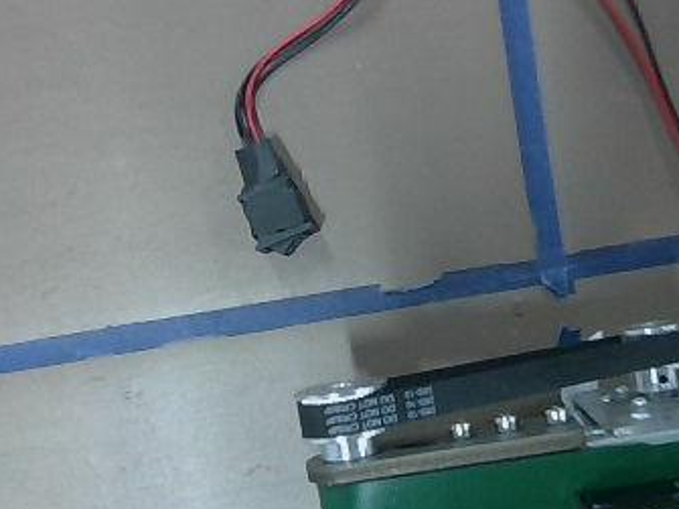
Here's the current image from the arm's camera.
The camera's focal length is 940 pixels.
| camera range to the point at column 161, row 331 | 343 mm |
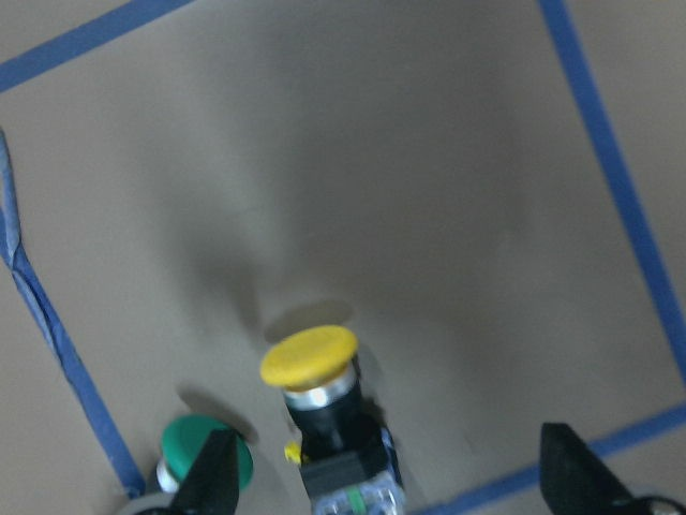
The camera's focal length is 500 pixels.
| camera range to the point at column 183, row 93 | 206 mm |
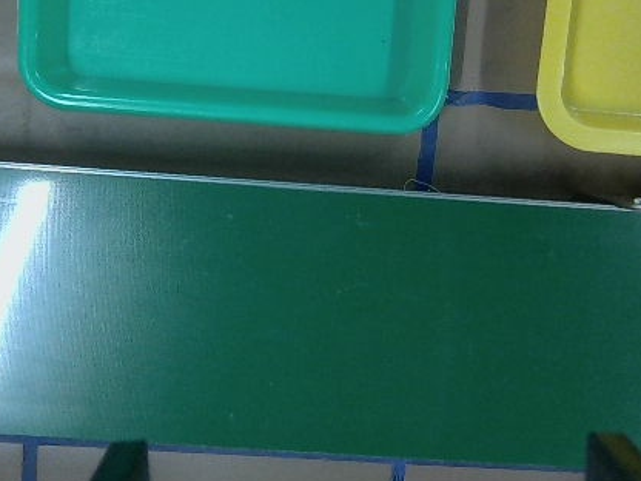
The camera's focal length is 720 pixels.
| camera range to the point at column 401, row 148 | 449 mm |
